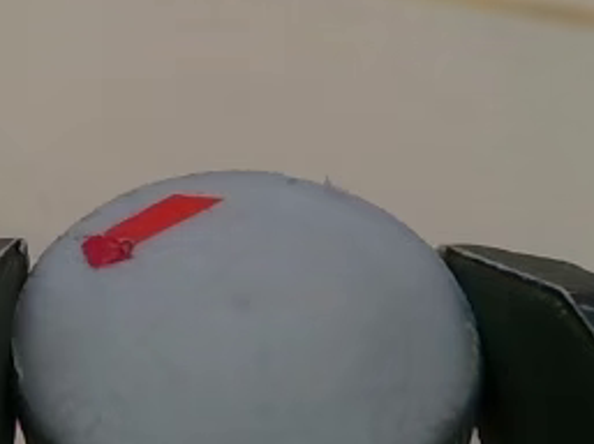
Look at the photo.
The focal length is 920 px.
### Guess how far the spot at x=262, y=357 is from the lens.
Depth: 8.4 cm.

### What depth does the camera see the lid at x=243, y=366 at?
Around 8.3 cm.

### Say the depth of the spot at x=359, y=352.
The depth is 8.7 cm.

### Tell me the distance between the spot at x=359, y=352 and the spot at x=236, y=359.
roughly 1.1 cm

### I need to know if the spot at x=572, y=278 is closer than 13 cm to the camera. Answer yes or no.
Yes

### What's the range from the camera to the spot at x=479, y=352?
The camera is 9.4 cm from the spot at x=479, y=352.

